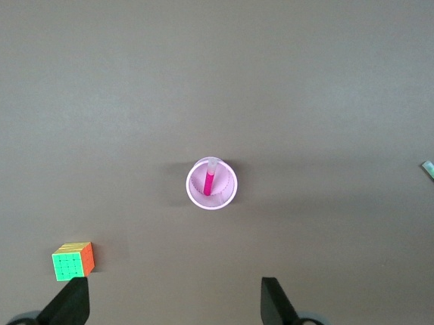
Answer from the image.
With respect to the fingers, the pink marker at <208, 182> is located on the right.
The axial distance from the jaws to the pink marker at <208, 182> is 40.6 cm.
